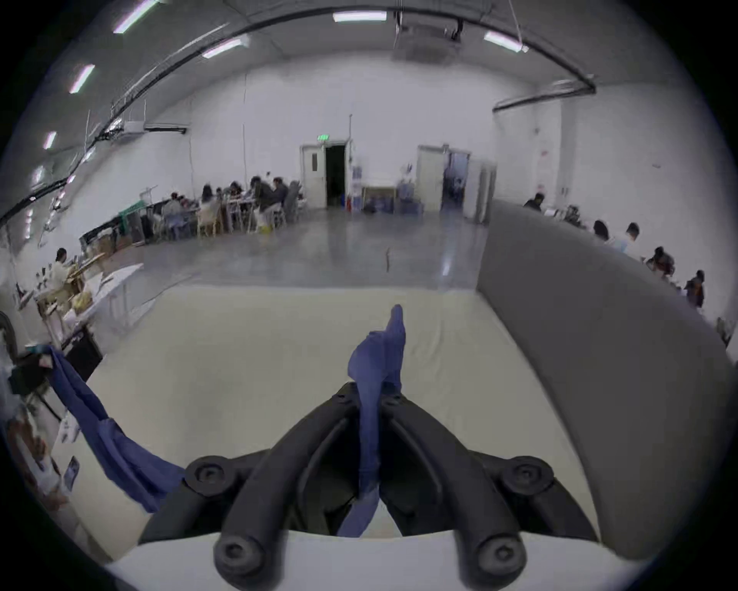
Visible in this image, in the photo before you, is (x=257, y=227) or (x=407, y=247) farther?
(x=257, y=227)

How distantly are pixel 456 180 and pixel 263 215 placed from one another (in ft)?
19.492

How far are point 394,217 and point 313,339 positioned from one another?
553.6 centimetres

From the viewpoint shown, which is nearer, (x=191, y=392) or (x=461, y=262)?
(x=191, y=392)

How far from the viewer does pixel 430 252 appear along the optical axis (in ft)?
10.832

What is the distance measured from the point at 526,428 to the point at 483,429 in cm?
14.6

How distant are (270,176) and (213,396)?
7356 millimetres

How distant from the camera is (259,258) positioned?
2991 mm

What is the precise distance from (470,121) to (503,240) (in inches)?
281.63

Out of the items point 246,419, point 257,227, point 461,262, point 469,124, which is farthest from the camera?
point 469,124

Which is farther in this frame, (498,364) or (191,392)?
(498,364)

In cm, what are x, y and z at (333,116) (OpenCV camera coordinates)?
(-106.9, -537.1, 505.6)

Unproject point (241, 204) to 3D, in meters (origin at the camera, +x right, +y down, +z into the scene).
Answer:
(-3.007, -2.166, 4.306)

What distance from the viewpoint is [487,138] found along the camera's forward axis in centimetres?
518.6

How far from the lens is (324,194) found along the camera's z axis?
6.477 meters

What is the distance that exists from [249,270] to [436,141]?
6396 millimetres

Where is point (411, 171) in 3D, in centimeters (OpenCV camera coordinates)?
(133.1, -386.5, 599.0)

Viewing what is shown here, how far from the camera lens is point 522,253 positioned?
71.7 cm

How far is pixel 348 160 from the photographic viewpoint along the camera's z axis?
229.09 inches

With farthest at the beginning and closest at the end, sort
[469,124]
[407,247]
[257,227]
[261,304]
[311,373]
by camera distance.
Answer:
[469,124]
[257,227]
[407,247]
[261,304]
[311,373]

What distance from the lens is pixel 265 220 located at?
4.200 meters

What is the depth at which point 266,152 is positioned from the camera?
18.118ft

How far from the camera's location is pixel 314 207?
6.649 m
